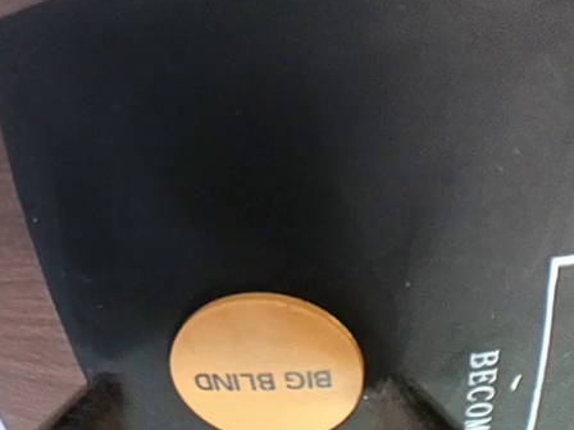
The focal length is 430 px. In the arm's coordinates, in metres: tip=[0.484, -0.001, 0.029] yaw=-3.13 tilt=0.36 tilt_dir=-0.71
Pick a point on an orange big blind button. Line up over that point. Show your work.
Orange big blind button: at (265, 365)
Going straight down, the gripper lands at: (259, 382)
Gap right in the picture ≈ 0.001 m
Gap up in the picture ≈ 0.006 m
Picture right, in the arm's axes = (cos(yaw), sin(yaw)) = (cos(-3.13), sin(-3.13)) = (-1.000, -0.012)
Picture up, in the arm's axes = (-sin(yaw), cos(yaw)) = (0.012, -1.000)
Move = gap right * picture right + gap up * picture up = 0.001 * (-1.000, -0.012) + 0.006 * (0.012, -1.000) = (-0.001, -0.006) m
Goal = tip + move = (0.484, -0.001) + (-0.001, -0.006) = (0.483, -0.007) m
Distance to move = sqrt((-0.001)^2 + (-0.006)^2) = 0.006 m
Lined up already (within 0.02 m)? 0.006 < 0.02, so yes
